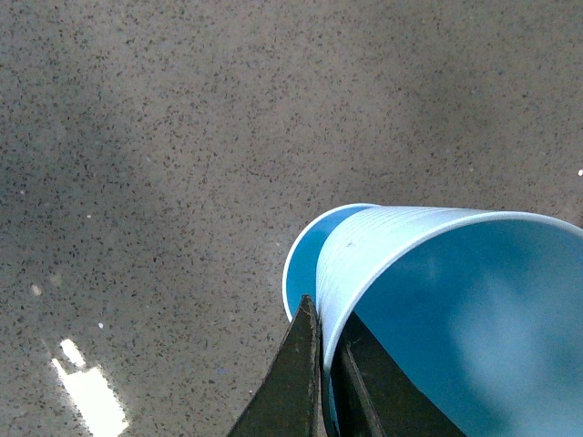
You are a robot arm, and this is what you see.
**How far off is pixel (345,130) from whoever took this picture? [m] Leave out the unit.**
0.254

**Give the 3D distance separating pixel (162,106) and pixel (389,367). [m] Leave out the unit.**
0.223

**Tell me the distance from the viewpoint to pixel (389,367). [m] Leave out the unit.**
0.071

